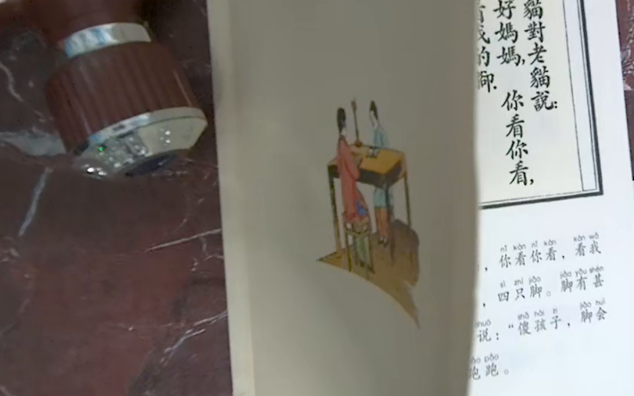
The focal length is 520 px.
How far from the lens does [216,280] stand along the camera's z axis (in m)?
0.200

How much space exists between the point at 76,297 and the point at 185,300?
3.3cm

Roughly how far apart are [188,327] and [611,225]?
164 millimetres

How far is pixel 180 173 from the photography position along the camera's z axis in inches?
7.79

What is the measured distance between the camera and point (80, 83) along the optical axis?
16.1cm

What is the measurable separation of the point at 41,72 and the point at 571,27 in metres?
0.192

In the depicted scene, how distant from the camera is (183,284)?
0.200m

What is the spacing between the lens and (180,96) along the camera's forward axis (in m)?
0.166

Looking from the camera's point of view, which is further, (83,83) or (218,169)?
(218,169)

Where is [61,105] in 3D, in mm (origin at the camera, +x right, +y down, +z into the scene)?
(-68, -25, 165)

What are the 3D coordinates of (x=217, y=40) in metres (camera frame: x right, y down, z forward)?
(-0.033, -0.053, 0.194)

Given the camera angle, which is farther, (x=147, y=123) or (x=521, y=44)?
(x=521, y=44)

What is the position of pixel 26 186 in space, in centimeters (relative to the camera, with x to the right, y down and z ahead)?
(-9.0, -0.5, 19.8)

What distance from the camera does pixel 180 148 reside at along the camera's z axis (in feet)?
0.554

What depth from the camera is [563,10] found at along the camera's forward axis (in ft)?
0.634

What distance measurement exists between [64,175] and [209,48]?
0.061 metres

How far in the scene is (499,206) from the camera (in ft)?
0.645

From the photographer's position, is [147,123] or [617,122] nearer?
[147,123]

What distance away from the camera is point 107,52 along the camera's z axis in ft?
0.537

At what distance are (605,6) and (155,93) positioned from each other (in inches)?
6.79

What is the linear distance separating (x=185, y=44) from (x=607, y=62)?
0.536 feet
